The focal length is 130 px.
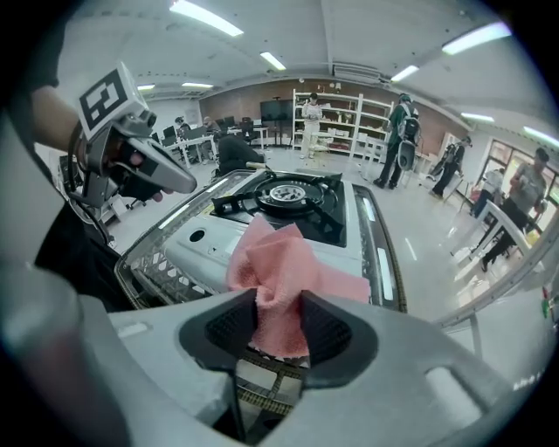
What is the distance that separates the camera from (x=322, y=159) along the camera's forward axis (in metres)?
3.041

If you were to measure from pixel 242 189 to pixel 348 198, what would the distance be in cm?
21.4

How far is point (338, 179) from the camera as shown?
0.909 feet

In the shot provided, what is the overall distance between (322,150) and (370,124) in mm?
2812

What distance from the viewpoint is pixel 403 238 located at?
3.766 feet

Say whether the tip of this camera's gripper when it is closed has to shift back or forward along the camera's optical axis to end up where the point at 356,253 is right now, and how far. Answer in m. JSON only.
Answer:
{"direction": "forward", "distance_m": 0.031}

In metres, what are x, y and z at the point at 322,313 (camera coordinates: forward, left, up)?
(0.067, -0.024, -0.052)

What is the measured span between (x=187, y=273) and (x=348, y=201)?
10.80 inches

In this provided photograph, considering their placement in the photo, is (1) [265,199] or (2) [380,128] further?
(2) [380,128]

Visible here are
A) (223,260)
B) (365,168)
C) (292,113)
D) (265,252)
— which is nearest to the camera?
(265,252)

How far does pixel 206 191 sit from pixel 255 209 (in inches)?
13.97

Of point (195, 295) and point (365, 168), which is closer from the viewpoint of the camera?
point (195, 295)

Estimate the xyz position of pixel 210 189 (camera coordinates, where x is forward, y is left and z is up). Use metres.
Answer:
(0.465, 0.277, 0.142)

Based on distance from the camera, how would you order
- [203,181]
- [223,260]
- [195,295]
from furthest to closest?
[203,181]
[195,295]
[223,260]

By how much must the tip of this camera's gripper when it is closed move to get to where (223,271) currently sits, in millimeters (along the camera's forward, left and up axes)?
(16, 53, 6)

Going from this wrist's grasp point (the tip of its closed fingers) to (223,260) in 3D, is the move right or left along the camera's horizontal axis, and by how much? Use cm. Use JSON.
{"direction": "left", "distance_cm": 5.6}

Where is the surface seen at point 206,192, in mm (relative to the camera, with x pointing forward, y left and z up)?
(446, 283, 123)

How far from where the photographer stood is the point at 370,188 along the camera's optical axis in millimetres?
2008

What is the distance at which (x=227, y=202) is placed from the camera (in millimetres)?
205

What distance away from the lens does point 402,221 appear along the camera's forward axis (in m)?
1.363

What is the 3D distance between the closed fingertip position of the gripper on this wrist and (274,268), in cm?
2.0

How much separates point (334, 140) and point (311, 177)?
461.0 centimetres

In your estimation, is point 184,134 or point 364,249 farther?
point 184,134

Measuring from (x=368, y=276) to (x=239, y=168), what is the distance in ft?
6.117

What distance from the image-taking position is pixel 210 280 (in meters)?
0.121

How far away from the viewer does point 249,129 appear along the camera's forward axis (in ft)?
12.881

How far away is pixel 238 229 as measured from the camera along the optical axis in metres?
0.169
